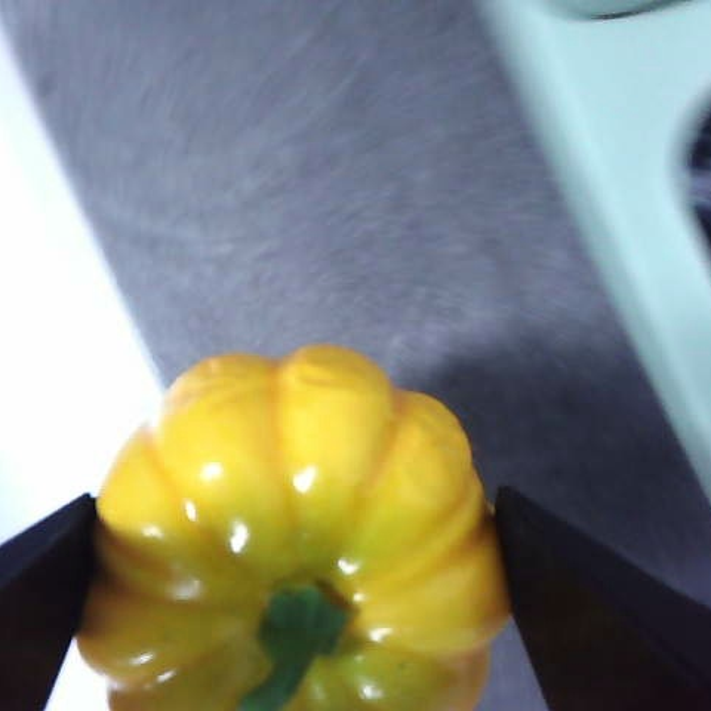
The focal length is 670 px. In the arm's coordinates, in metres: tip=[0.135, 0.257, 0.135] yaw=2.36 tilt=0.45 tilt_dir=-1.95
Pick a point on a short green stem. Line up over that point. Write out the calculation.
Short green stem: pixel (296, 630)
Spot straight below the gripper: (300, 513)
Error right in the picture ≈ 0.003 m
Error up in the picture ≈ -0.012 m
Picture right, in the arm's axes = (cos(yaw), sin(yaw)) = (cos(2.36), sin(2.36)) = (-0.710, 0.704)
Picture up, in the arm's axes = (-sin(yaw), cos(yaw)) = (-0.704, -0.710)
Move = error right · picture right + error up · picture up = 0.003 · (-0.710, 0.704) + (-0.012) · (-0.704, -0.710) = (0.006, 0.011) m
New position = tip + move = (0.135, 0.257) + (0.006, 0.011) = (0.141, 0.268) m
Length of the move = √(0.006² + 0.011²) = 0.013 m
Lined up before the move (within 0.02 m)? 0.013 < 0.02, so yes
